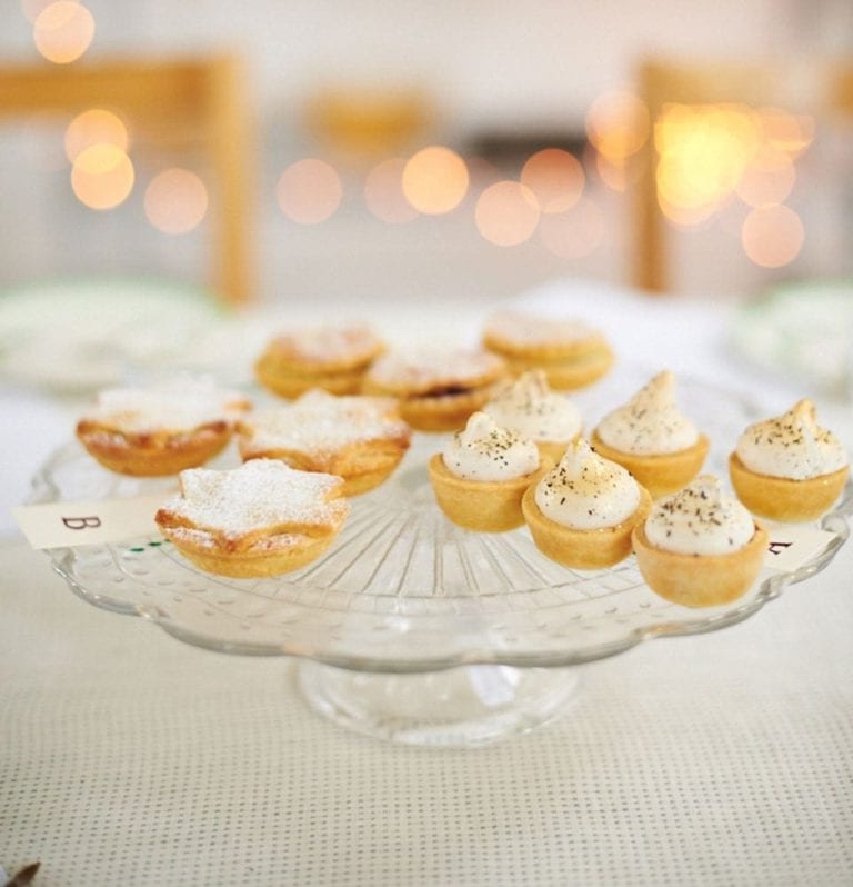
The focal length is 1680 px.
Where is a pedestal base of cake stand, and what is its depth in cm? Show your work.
Location: (440, 701)
Opposite edges: (302, 695), (567, 701)
Span in the image = √((567 − 302)² + (701 − 695)²) = 265 px
Actual span ≈ 9.8 cm
Distance from the camera = focal length × actual span / span in the image = 1680 × 9.8 / 265 = 62.1 cm
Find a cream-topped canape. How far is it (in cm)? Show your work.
Location: (585, 509)
Opposite edges: (554, 559), (614, 462)
Span in the image = √((614 − 554)² + (559 − 462)²) = 114 px
Actual span ≈ 4.0 cm
Distance from the camera = focal length × actual span / span in the image = 1680 × 4.0 / 114 = 58.9 cm
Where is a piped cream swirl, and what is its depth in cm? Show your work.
Location: (791, 446)
Opposite edges: (738, 444), (843, 447)
Span in the image = √((843 − 738)² + (447 − 444)²) = 105 px
Actual span ≈ 3.9 cm
Distance from the camera = focal length × actual span / span in the image = 1680 × 3.9 / 105 = 62.4 cm
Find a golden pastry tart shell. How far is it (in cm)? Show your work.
Location: (253, 556)
Opposite edges: (184, 556), (333, 540)
Span in the image = √((333 − 184)² + (556 − 540)²) = 150 px
Actual span ≈ 5.2 cm
Distance from the camera = focal length × actual span / span in the image = 1680 × 5.2 / 150 = 58.2 cm
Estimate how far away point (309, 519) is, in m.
0.589
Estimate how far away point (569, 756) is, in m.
0.589
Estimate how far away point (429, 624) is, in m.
0.551
